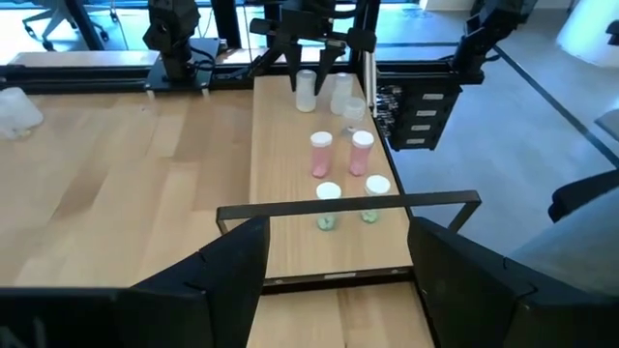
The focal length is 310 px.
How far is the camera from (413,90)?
0.696 m

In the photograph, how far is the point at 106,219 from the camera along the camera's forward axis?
0.431m

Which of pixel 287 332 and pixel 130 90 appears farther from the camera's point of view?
pixel 130 90

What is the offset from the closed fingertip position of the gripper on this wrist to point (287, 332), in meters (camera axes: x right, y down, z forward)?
(-0.037, 0.151, 0.233)

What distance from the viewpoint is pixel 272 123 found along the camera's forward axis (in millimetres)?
513

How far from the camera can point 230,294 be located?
6.8cm

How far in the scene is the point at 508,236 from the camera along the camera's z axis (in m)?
1.410

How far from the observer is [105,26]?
259.9 centimetres

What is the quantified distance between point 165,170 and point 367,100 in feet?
1.237

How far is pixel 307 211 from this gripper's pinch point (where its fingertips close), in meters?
0.122

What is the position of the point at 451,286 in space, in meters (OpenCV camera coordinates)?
(0.035, 0.027, 0.077)

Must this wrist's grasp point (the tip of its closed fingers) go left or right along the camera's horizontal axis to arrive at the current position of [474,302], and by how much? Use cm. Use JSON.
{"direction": "right", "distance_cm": 2.6}

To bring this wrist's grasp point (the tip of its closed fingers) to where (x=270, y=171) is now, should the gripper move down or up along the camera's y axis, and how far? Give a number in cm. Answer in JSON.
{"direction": "up", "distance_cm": 2.7}

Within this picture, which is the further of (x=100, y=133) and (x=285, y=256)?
(x=100, y=133)

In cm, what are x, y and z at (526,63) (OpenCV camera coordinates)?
(180.5, -95.8, 260.9)

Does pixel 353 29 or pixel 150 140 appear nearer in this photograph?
pixel 353 29

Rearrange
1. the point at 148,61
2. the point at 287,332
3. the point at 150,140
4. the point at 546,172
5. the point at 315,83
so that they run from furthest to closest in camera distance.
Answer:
the point at 546,172 → the point at 148,61 → the point at 150,140 → the point at 315,83 → the point at 287,332

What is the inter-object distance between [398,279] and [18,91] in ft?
2.227

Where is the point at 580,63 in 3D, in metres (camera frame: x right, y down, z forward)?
(2.288, -0.969, 2.639)

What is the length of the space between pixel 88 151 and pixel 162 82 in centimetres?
19.3

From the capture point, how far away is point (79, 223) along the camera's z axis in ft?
1.394

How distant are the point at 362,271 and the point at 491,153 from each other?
177.4cm

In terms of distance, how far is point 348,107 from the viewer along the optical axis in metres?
0.458

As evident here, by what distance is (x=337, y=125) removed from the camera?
0.516 metres

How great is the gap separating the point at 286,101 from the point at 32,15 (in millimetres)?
3424

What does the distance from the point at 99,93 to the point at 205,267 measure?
0.725 meters

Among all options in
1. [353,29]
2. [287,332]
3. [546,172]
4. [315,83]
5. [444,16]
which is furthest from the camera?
[444,16]
